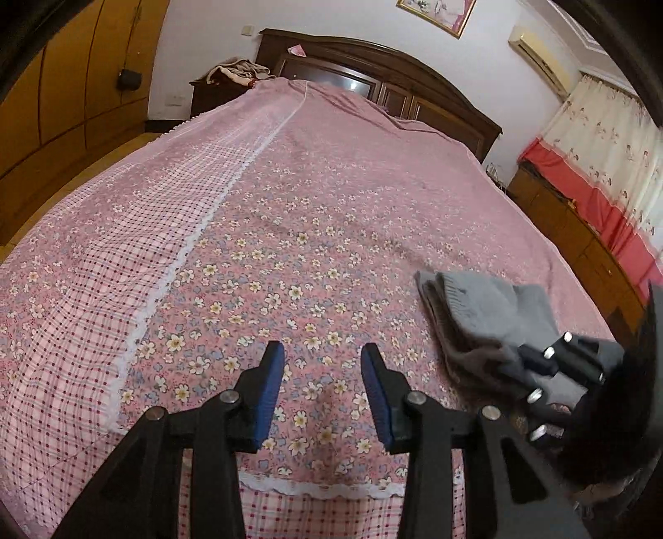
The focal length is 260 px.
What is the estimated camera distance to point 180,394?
14.6 cm

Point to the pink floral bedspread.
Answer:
(290, 249)

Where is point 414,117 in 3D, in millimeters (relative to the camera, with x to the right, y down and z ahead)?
(790, -1368, 1700)

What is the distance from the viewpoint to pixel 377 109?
4.389 ft

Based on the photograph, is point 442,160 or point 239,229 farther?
point 442,160

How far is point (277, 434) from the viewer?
0.15 meters

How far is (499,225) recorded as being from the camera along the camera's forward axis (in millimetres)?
607

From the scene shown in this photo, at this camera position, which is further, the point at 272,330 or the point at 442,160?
the point at 442,160

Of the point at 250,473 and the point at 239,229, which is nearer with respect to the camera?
the point at 250,473

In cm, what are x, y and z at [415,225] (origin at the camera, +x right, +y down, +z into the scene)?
(15.7, -9.3, 39.2)

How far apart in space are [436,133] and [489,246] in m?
1.56

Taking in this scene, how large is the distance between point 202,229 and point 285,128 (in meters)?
0.49

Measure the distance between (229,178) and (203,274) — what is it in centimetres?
19.0

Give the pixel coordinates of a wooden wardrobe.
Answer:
(62, 83)

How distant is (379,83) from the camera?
4.978 ft

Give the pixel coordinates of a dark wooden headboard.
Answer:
[373, 62]

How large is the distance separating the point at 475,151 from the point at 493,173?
474 millimetres

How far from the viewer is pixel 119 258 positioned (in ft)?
0.63

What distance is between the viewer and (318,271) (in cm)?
26.0

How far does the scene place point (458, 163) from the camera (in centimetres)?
120.5

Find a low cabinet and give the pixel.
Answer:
(580, 232)
